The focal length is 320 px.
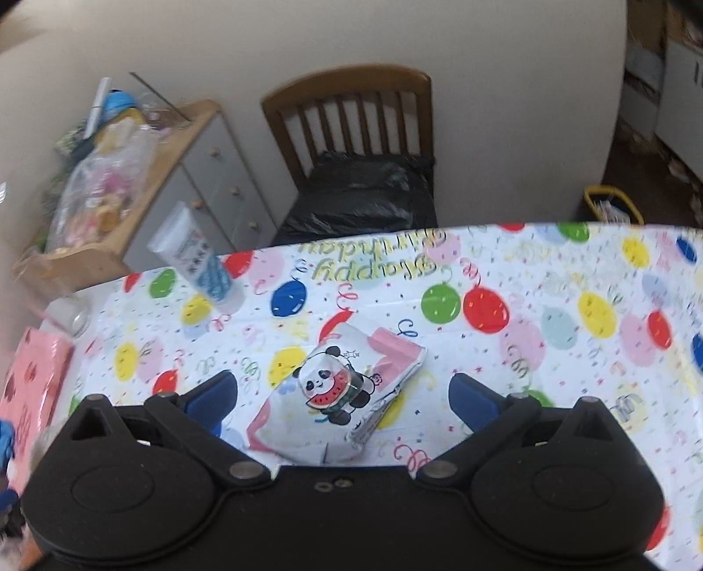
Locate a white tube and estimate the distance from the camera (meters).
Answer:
(197, 259), 0.270 meters

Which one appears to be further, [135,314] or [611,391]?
[135,314]

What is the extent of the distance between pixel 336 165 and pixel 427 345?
28.69 inches

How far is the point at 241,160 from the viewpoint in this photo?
90.2 centimetres

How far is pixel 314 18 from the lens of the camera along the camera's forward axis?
1.916ft

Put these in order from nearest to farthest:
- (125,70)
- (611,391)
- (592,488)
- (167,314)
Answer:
(592,488) < (611,391) < (167,314) < (125,70)

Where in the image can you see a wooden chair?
[351, 145]

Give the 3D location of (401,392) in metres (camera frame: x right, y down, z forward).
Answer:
(0.043, 0.071, 0.245)

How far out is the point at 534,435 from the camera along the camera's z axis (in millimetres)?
77

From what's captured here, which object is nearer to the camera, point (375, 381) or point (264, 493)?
point (264, 493)

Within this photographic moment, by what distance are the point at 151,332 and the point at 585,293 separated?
0.468 m

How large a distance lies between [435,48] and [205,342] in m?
0.858

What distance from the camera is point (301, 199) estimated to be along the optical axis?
0.835m

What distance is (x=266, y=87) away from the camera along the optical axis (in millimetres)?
741

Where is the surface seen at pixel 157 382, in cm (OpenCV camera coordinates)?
(-19.9, 8.7, 29.7)

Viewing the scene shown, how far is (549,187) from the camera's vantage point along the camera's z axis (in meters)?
0.973

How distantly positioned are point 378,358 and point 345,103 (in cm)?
79.9

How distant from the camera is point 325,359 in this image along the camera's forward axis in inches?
9.17

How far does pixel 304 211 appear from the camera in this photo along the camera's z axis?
0.806 m
